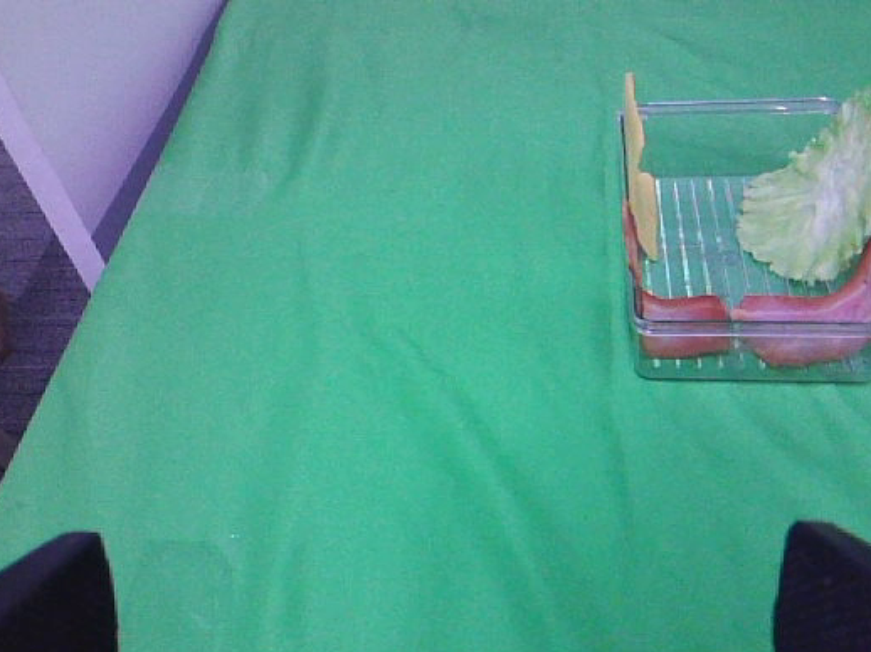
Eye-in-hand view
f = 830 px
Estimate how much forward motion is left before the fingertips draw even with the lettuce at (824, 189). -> ~37.8 cm
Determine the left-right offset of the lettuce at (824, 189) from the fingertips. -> 22.3 cm right
